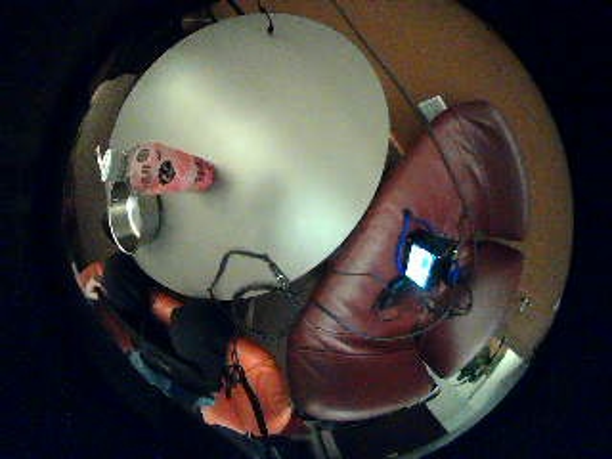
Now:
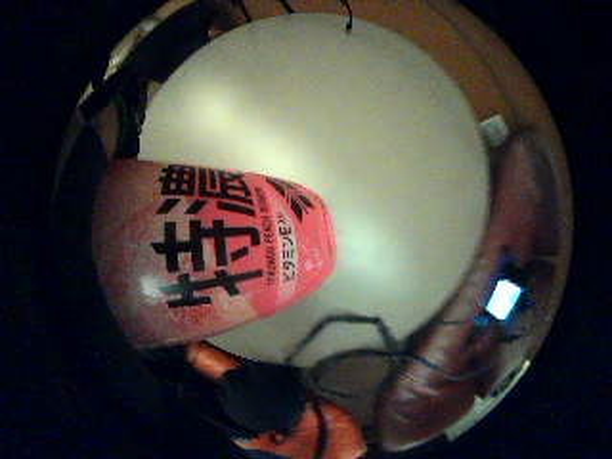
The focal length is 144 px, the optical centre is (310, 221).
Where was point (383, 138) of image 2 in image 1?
[259, 129]
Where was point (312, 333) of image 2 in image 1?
[223, 267]
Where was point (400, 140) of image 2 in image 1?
[273, 128]
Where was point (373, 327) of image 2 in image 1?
[265, 264]
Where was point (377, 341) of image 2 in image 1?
[270, 277]
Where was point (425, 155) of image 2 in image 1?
[294, 136]
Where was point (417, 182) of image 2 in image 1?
[283, 157]
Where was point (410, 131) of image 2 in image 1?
[283, 119]
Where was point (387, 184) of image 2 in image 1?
[258, 161]
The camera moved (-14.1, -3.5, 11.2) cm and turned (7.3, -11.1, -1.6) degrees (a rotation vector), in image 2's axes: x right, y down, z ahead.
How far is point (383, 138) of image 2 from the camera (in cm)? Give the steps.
In image 1: (259, 129)
Lens distortion: too large to triangulate
Estimated depth ≈ 16.3 cm
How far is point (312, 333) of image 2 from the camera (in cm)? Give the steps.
In image 1: (223, 267)
Lens distortion: too large to triangulate
Estimated depth ≈ 17.9 cm
